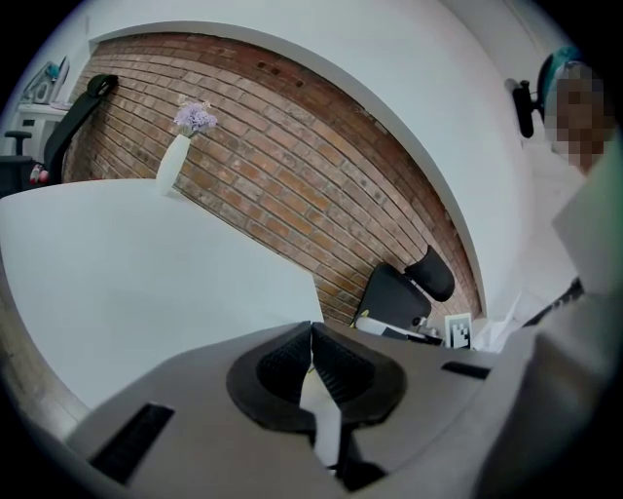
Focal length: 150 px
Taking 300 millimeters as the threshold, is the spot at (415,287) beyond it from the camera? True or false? True
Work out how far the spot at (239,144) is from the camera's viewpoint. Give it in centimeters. About 46 centimeters
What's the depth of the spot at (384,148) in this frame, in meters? About 0.52 meters
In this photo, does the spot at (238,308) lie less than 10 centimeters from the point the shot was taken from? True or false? False
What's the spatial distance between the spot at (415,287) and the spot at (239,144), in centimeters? About 105 centimeters
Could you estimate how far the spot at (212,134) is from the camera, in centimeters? About 42 centimeters
